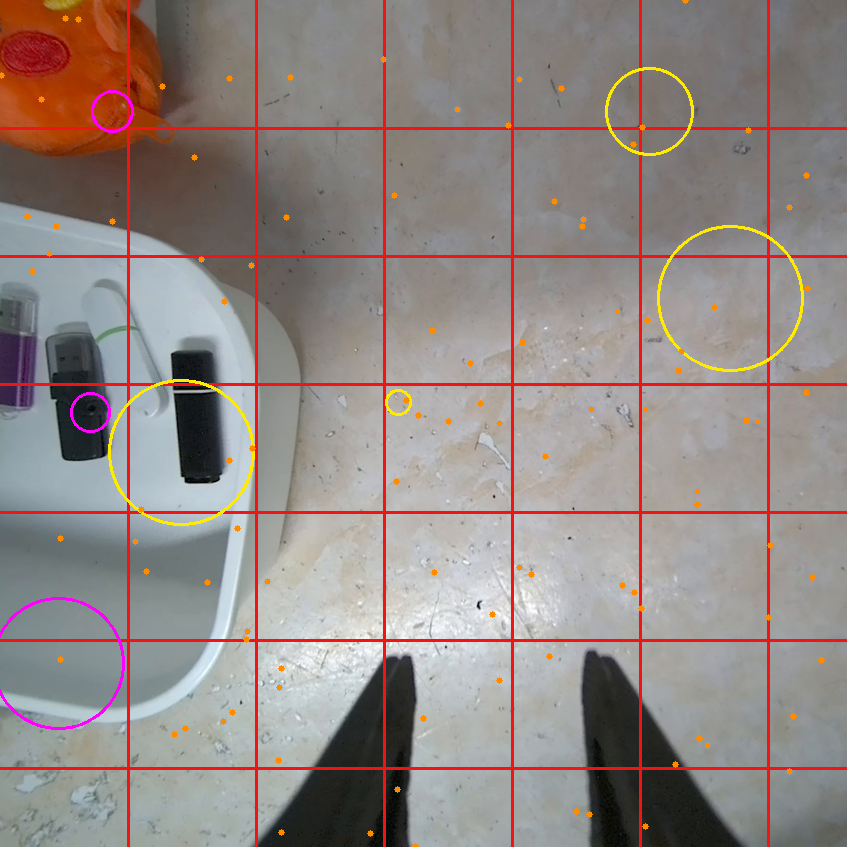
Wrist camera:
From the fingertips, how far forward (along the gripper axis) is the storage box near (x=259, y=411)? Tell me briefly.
Approx. 0.079 m.
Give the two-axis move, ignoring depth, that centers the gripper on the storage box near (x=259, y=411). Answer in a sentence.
Correction is 0.074 m to the left and 0.019 m up.
